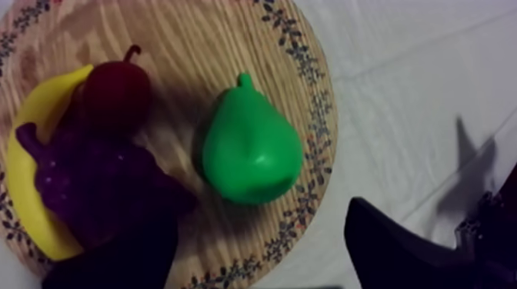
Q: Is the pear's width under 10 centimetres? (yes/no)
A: Yes.
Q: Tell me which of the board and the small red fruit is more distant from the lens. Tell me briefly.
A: The more distant is the board.
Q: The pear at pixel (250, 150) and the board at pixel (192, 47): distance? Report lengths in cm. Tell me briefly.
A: Around 10.7 centimetres, point to point.
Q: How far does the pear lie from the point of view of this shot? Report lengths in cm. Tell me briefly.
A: Somewhere near 18.2 centimetres.
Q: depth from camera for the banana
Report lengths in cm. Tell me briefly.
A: Maybe 16.0 centimetres.
